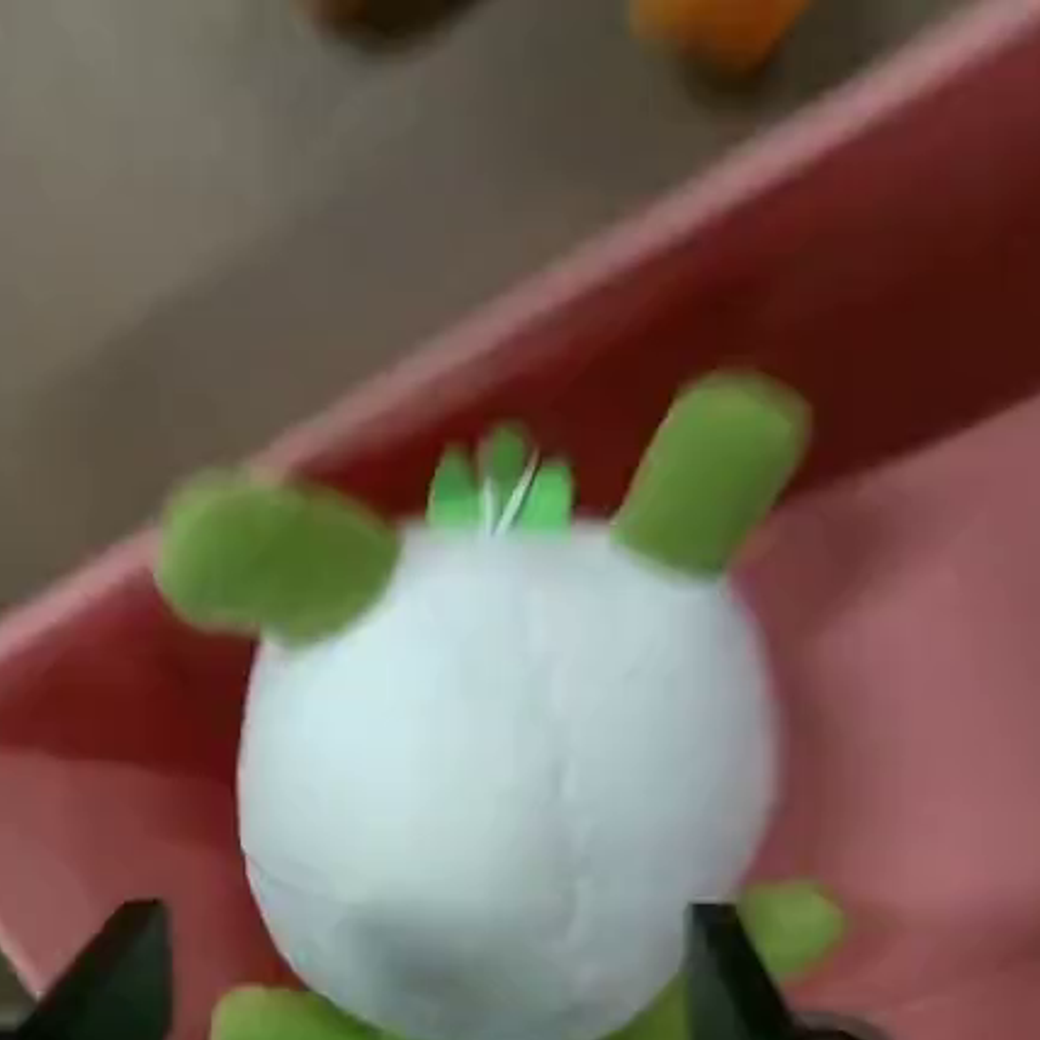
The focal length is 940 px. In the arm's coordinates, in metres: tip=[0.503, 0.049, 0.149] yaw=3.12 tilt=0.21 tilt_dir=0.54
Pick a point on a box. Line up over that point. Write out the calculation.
Box: at (995, 253)
Going straight down, the gripper lands at: (435, 916)
Error right in the image ≈ 0.114 m
Error up in the image ≈ 0.114 m
Image right, in the arm's axes = (cos(yaw), sin(yaw)) = (cos(3.12), sin(3.12)) = (-1.000, 0.022)
Image up, in the arm's axes = (-sin(yaw), cos(yaw)) = (-0.022, -1.000)
Move = error right * image right + error up * image up = 0.114 * (-1.000, 0.022) + 0.114 * (-0.022, -1.000) = (-0.117, -0.111) m
New position = tip + move = (0.503, 0.049) + (-0.117, -0.111) = (0.386, -0.062) m
Distance to move = sqrt((-0.117)^2 + (-0.111)^2) = 0.161 m
Lined up already (within 0.02 m)? 0.161 >= 0.02, so no
